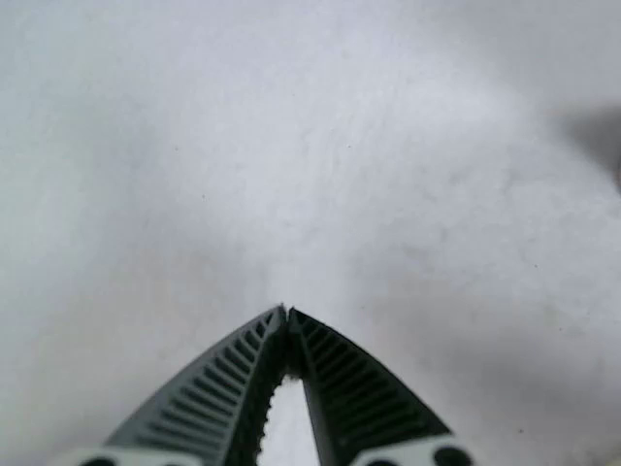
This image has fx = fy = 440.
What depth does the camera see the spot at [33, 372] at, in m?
About 0.171m.
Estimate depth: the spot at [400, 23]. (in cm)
About 20.2cm.
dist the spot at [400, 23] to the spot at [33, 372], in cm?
About 21.3cm.
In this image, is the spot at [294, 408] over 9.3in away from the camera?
No.
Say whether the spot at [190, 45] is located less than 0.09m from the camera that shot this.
No.
